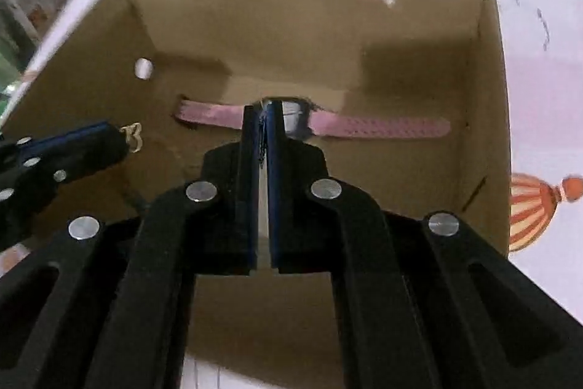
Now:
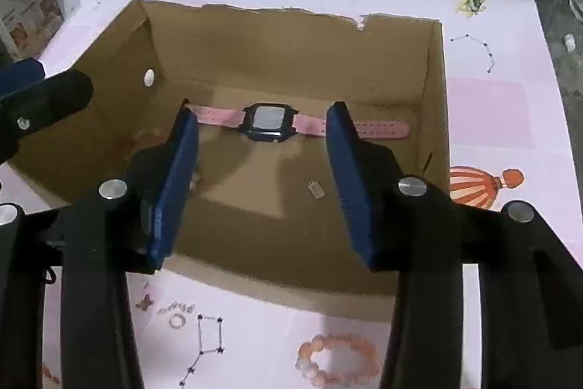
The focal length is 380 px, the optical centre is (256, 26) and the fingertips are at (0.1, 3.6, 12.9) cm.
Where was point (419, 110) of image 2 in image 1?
[466, 101]
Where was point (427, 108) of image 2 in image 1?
[477, 99]
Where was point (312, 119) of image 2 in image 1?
[334, 116]
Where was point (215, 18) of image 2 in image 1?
out of view
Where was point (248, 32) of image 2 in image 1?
[251, 12]
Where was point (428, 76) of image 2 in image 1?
[478, 60]
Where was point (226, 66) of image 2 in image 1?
[231, 51]
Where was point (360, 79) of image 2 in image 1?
[392, 63]
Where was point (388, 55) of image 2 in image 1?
[427, 34]
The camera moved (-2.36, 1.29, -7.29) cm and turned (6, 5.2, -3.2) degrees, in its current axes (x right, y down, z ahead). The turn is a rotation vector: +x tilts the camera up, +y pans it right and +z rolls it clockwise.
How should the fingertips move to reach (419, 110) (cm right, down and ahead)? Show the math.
Same point in image 1: (466, 101)
Lens distortion: large, but it mostly cancels out here
With the camera's turn undone = (466, 101) rotated by (-6, -5.2, 3.2) degrees = (423, 150)
Parallax in y = 150 - 110 = 40 px
Pixels from centre = 150 - 26 = 124 px
Depth = (focal length * move down - pixels from centre * move ahead) / parallax = (380 * 1.29 - 124 * (-7.29)) / 40 = (490.2 - (-903.96)) / 40 = 1394.16 / 40 = 34.9 cm
Right of the camera ~ 16.3 cm
Down from the camera ~ 8.4 cm
From the fingertips = (right, down, depth) - fingertips = (16.3, 8.4, 34.9) - (0.1, 3.6, 12.9) = (16.2, 4.8, 22.0) cm
Would the fingertips close on that exact spot? no
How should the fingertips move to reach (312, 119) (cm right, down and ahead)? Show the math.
Same point in image 1: (334, 116)
Lens distortion: small
With the camera's turn undone = (334, 116) rotated by (-6, -5.2, 3.2) degrees = (294, 161)
Parallax in y = 161 - 119 = 42 px
Pixels from centre = 161 - 26 = 135 px
Depth = (focal length * move down - pixels from centre * move ahead) / parallax = (380 * 1.29 - 135 * (-7.29)) / 42 = (490.2 - (-984.15)) / 42 = 1474.35 / 42 = 35.1 cm
Right of the camera ~ 5.3 cm
Down from the camera ~ 8.9 cm
From the fingertips = (right, down, depth) - fingertips = (5.3, 8.9, 35.1) - (0.1, 3.6, 12.9) = (5.2, 5.3, 22.2) cm
Would the fingertips close on that exact spot? no
